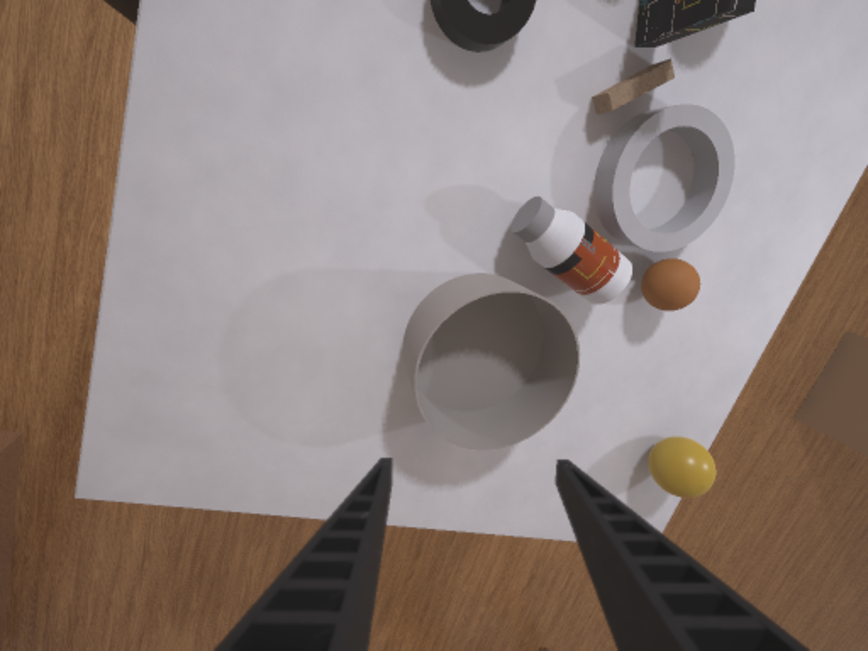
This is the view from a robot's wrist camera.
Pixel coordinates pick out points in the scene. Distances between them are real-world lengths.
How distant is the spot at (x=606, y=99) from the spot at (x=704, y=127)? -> approx. 80 millimeters
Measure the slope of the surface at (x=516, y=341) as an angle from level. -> approx. 0 degrees
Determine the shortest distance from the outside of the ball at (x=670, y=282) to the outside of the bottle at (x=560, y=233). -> approx. 30 millimeters
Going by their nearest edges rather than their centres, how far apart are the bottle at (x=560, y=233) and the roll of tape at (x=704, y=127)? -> approx. 12 millimeters
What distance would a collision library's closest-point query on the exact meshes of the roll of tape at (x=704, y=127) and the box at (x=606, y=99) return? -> approx. 15 millimeters
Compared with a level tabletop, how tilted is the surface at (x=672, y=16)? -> approx. 90 degrees
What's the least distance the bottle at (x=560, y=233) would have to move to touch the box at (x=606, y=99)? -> approx. 70 millimeters
